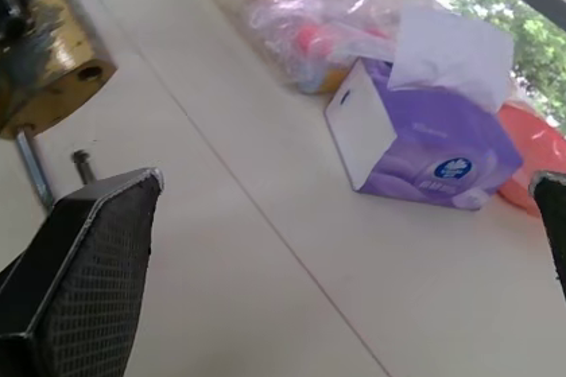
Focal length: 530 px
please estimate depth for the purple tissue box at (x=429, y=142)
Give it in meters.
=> 0.394 m.
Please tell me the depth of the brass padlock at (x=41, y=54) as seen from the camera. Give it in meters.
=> 0.106 m.
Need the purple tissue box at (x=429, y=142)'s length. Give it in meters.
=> 0.160 m.
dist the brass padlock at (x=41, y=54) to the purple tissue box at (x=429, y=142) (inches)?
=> 13.1 in.
